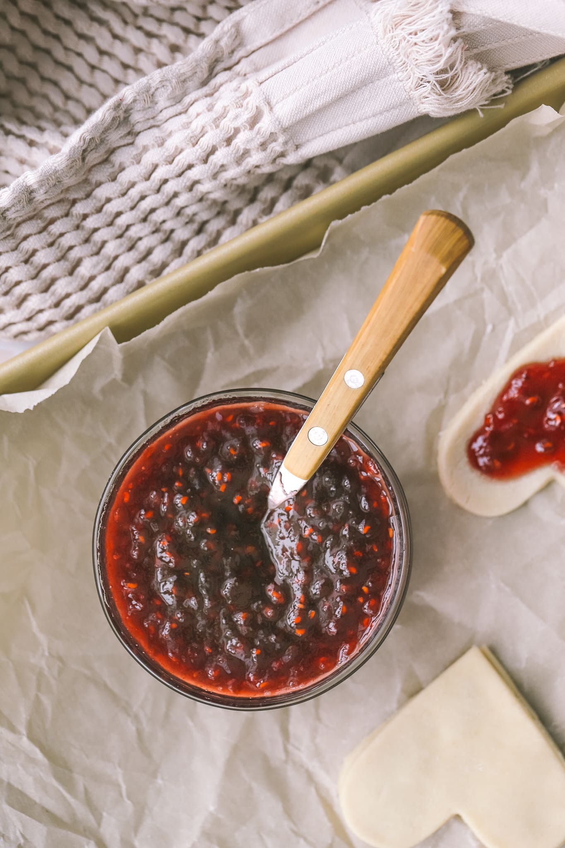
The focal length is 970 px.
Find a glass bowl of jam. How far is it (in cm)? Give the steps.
Position in the image: (228, 562)
Opposite edges: (111, 475), (388, 631)
Apparent size = sqrt((388 - 111)^2 + (631 - 475)^2) = 318 px
Physical size: about 9.3 cm
Distance = focal length * physical size / apparent size = 970 * 9.3 / 318 = 28.4 cm
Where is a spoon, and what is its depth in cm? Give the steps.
Position in the image: (375, 344)
Opposite edges: (263, 527), (454, 217)
Apparent size = sqrt((454 - 263)^2 + (527 - 217)^2) = 364 px
Physical size: about 9.1 cm
Distance = focal length * physical size / apparent size = 970 * 9.1 / 364 = 24.2 cm
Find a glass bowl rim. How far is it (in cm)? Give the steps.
Position in the image: (336, 673)
Opposite edges: (181, 403), (326, 691)
Apparent size = sqrt((326 - 181)^2 + (691 - 403)^2) = 322 px
Physical size: about 9.6 cm
Distance = focal length * physical size / apparent size = 970 * 9.6 / 322 = 28.9 cm
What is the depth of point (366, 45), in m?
0.29
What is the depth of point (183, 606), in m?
0.28
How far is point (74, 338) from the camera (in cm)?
30.2
